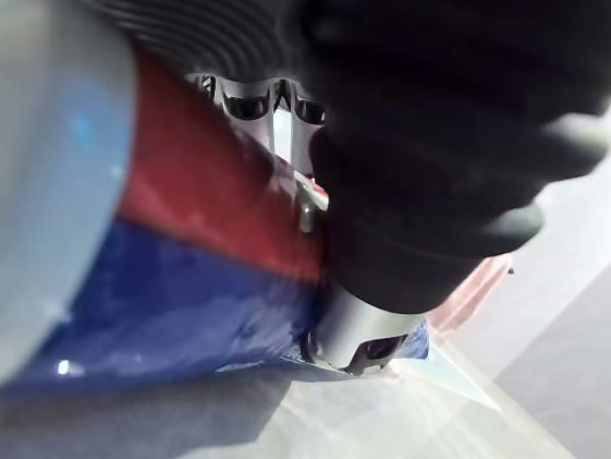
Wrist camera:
hey which is further back, the spot at pixel (12, 165) or the spot at pixel (380, 237)
The spot at pixel (380, 237)

The spot at pixel (217, 322) and the spot at pixel (98, 237): distance?
2.7 centimeters

Depth to the spot at pixel (354, 141), please.
6.2 centimeters

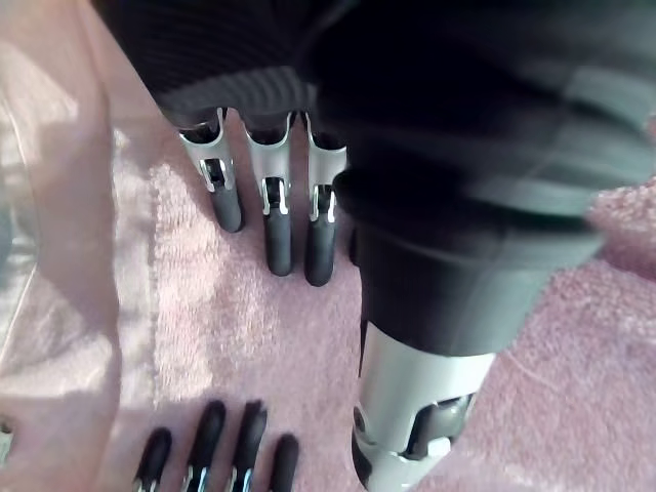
hey which is further back, the spot at pixel (290, 321) or the spot at pixel (465, 291)
The spot at pixel (290, 321)

The spot at pixel (235, 390) and the spot at pixel (465, 291): distance?
15.0 centimeters

Depth to the spot at pixel (431, 312), please.
6.8 centimeters

